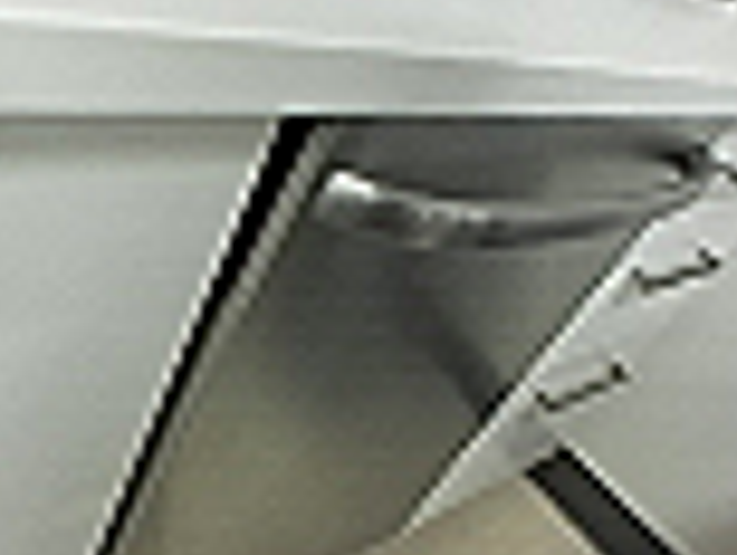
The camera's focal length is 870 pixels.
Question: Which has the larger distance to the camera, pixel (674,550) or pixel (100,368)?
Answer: pixel (674,550)

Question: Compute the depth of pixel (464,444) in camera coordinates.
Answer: approximately 1.20 metres

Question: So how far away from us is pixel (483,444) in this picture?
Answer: approximately 1.26 metres

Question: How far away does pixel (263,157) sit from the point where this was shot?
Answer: approximately 0.49 metres

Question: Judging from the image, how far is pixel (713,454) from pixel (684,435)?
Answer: approximately 0.05 metres

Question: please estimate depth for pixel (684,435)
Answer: approximately 1.50 metres

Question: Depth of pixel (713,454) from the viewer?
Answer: approximately 1.47 metres

